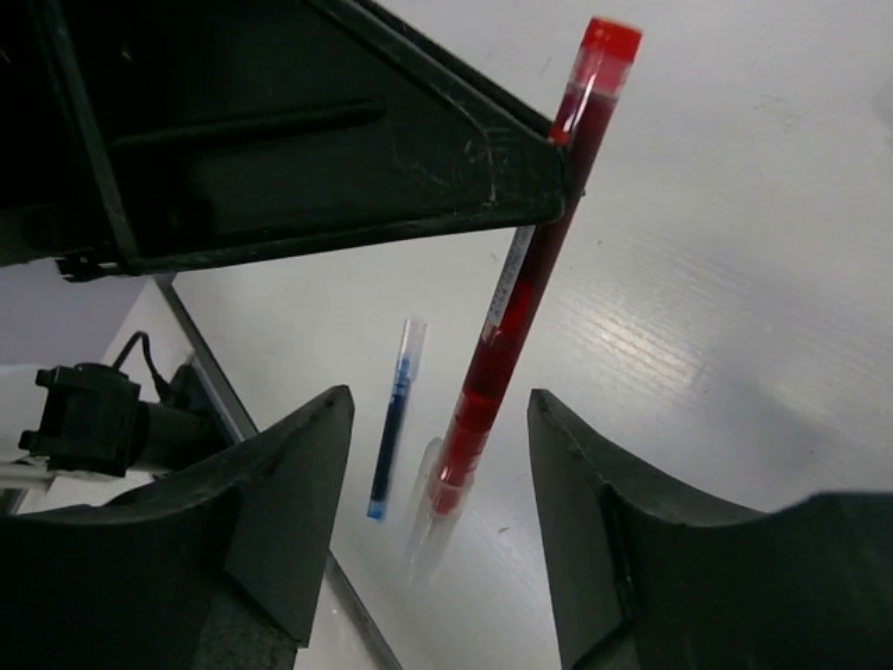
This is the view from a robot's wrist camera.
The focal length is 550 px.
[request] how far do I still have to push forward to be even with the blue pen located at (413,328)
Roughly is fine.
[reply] 18 centimeters
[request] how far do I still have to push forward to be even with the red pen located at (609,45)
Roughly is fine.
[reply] 1 centimeter
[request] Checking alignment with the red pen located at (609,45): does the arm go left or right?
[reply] right
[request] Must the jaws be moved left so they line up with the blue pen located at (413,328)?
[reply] yes
